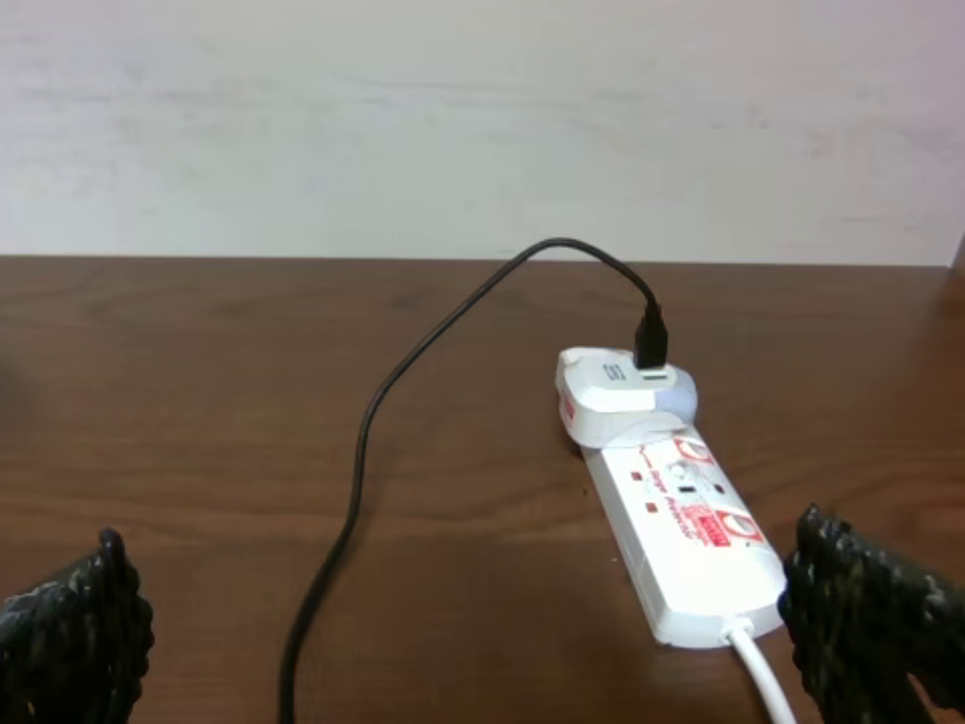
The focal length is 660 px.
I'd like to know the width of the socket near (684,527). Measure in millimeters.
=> About 65 mm
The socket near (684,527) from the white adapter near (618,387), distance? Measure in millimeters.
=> About 78 mm
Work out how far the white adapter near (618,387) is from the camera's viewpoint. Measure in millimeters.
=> About 339 mm
